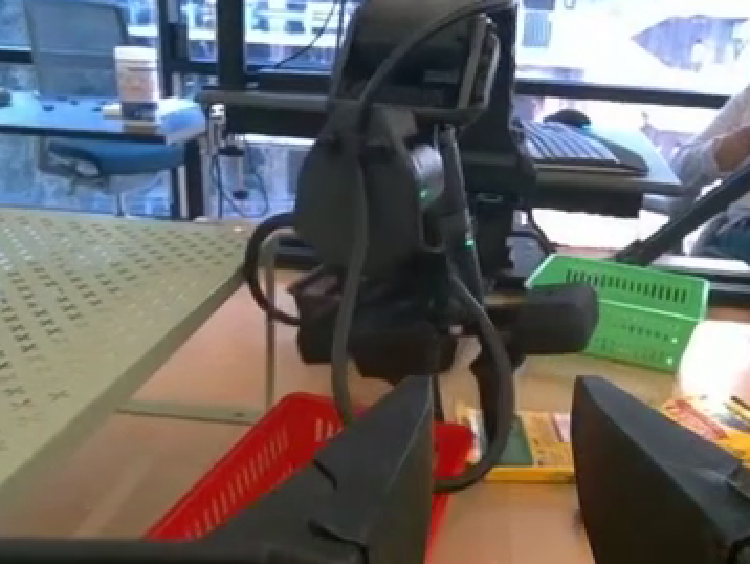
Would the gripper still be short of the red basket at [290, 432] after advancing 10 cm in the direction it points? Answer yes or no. Yes.
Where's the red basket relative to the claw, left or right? Left.
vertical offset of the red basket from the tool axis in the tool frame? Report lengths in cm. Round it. 16 cm down.
